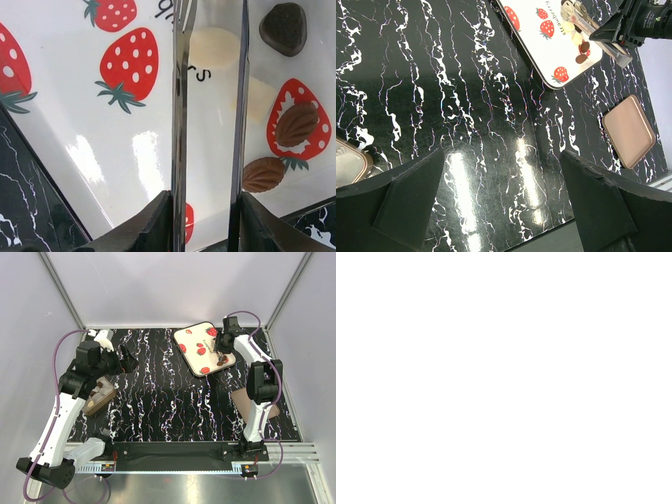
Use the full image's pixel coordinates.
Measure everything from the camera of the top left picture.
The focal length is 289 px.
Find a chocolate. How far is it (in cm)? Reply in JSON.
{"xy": [284, 28], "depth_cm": 18.5}
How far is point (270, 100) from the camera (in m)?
0.196
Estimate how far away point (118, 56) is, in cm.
22.1
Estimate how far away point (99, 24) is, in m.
0.216
